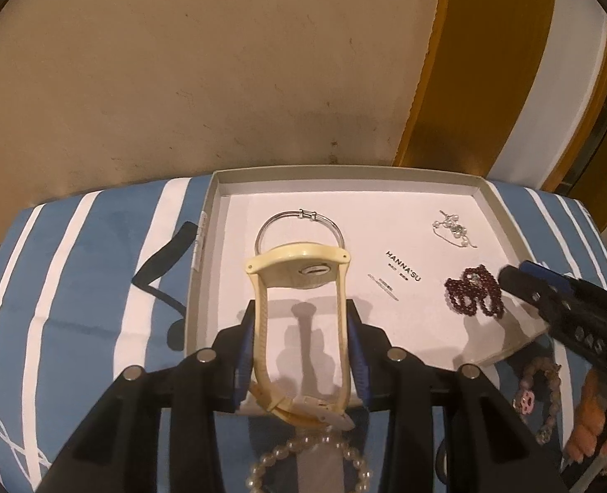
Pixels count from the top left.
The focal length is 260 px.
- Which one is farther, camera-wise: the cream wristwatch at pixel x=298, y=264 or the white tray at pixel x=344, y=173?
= white tray
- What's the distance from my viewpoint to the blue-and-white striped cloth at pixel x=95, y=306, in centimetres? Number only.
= 15.7
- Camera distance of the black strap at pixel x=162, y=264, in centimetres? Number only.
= 18.6
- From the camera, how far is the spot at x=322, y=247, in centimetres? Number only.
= 10.8
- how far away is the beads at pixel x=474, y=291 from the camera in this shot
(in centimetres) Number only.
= 17.8
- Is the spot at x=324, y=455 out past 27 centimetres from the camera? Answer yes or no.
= no
